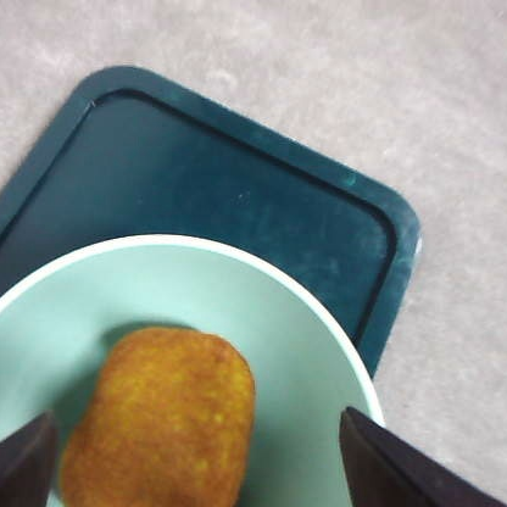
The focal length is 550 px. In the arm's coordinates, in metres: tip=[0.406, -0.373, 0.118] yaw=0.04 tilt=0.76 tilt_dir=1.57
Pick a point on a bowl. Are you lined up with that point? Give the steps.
Bowl: pixel (33, 354)
Where the gripper would land if lowered straight down: (199, 447)
Offset right in the image: about -0.053 m
Offset up in the image: about 0.030 m
Image right, in the arm's axes = (cos(yaw), sin(yaw)) = (cos(0.04), sin(0.04)) = (0.999, 0.040)
Image up, in the arm's axes = (-sin(yaw), cos(yaw)) = (-0.040, 0.999)
Move = offset right * image right + offset up * image up = -0.053 * (0.999, 0.040) + 0.030 * (-0.040, 0.999) = (-0.054, 0.028) m
Target = tip + move = (0.406, -0.373) + (-0.054, 0.028) = (0.352, -0.345) m
Distance to move = sqrt((-0.054)^2 + 0.028^2) = 0.061 m
Lined up (within 0.02 m)? 0.061 >= 0.02, so no
